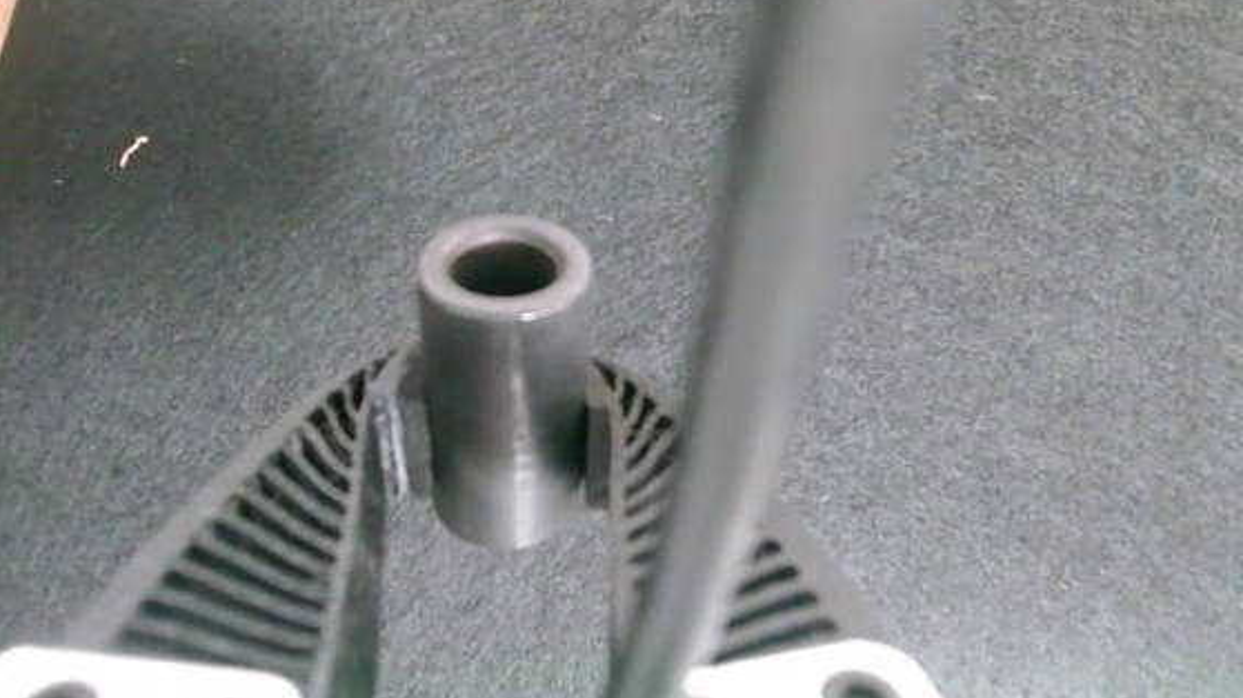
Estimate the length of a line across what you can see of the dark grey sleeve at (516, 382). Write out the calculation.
True size ≈ 1.9 cm
Opposite edges: (423, 382), (585, 382)
Size in pixels = 585 − 423 = 162 px
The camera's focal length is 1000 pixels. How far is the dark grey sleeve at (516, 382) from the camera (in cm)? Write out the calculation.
Depth = focal length × true size / size in pixels = 1000 × 1.9 / 162 = 11.7 cm
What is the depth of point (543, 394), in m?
0.11
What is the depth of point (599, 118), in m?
0.20
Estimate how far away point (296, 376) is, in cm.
19.3
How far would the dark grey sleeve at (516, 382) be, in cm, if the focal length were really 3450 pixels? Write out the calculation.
Depth = focal length × true size / size in pixels = 3450 × 1.9 / 162 = 40.5 cm
